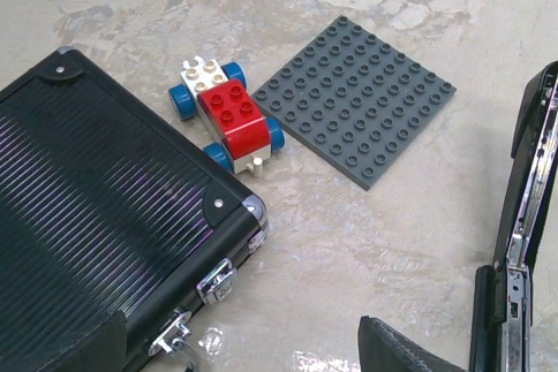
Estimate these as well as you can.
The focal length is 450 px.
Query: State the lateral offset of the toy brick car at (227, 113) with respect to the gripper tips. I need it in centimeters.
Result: Left 1.9 cm.
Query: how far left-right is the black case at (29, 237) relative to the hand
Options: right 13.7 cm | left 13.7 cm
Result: left 13.7 cm
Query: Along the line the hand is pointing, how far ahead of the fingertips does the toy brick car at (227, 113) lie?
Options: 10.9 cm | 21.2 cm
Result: 21.2 cm
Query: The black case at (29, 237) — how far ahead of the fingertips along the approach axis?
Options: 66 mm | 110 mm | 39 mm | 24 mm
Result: 110 mm
